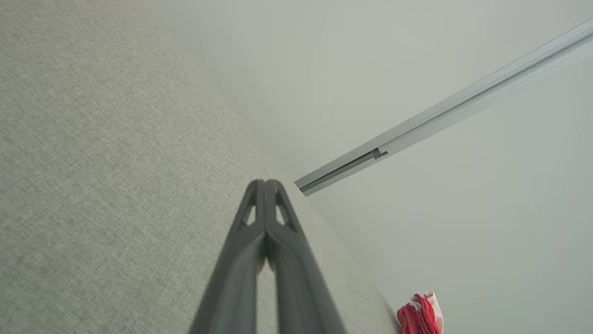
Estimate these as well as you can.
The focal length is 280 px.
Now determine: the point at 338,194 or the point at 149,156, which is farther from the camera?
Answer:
the point at 338,194
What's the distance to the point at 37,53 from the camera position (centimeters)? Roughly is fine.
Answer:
around 18 cm
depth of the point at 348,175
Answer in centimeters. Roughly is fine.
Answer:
around 80 cm
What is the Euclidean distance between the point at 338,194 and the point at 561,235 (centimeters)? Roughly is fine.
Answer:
around 65 cm
